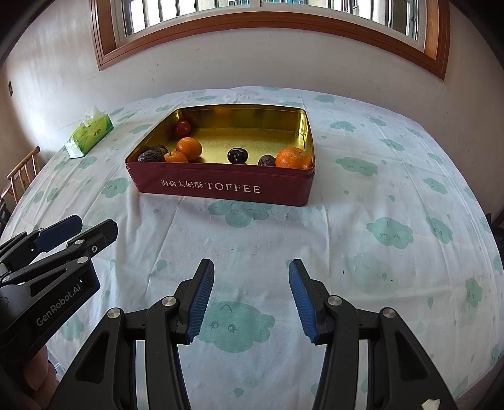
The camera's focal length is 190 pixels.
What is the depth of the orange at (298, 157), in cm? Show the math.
True size ~ 4.0 cm
Opposite edges: (276, 156), (312, 159)
Apparent size = sqrt((312 - 276)**2 + (159 - 156)**2) = 36 px
Depth = focal length * true size / apparent size = 190 * 4.0 / 36 = 21.1 cm
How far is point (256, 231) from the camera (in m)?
0.20
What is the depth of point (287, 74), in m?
0.55
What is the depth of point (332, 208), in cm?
21.2
